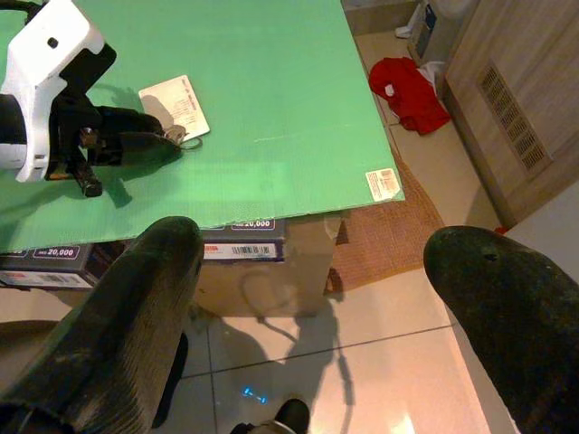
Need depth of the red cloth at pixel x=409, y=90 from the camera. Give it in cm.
approx. 98.6 cm
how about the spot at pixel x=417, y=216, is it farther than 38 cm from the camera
yes
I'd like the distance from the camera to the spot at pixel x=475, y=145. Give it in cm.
approx. 88.0 cm
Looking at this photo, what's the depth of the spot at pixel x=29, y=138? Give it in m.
approx. 0.220 m
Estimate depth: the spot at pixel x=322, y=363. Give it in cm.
approx. 77.4 cm
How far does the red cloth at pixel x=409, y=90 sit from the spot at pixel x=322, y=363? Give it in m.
approx. 0.734 m
